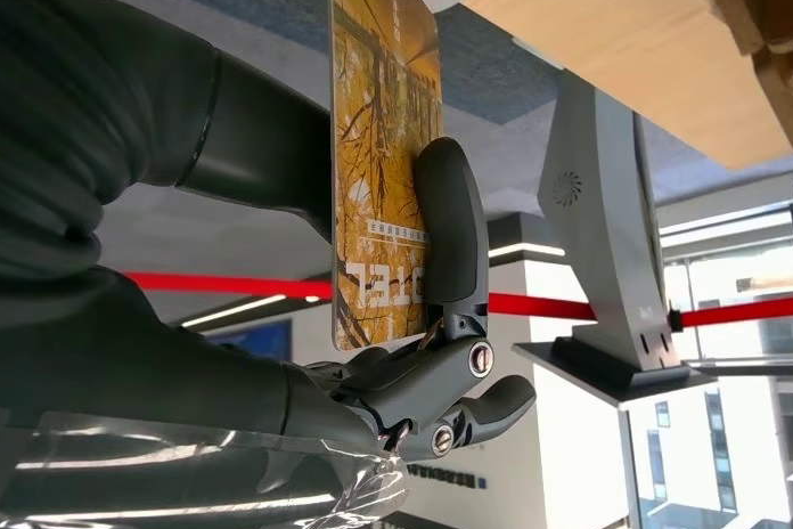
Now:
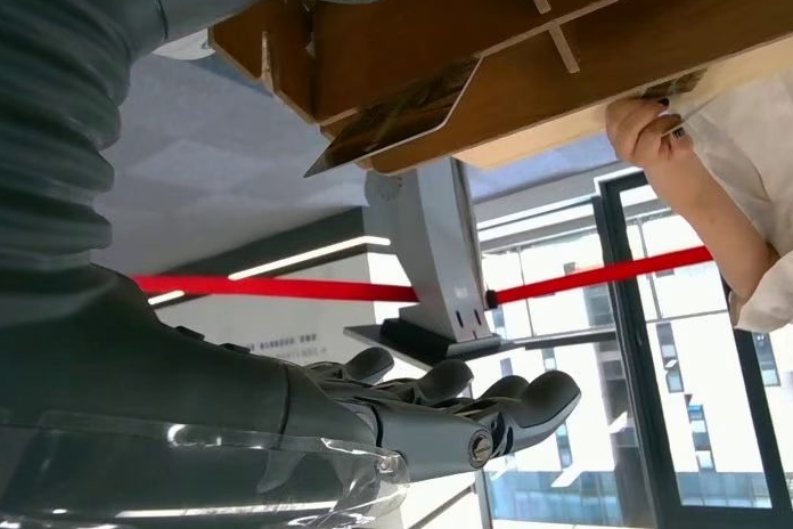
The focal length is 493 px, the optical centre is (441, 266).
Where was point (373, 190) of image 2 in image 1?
[547, 196]
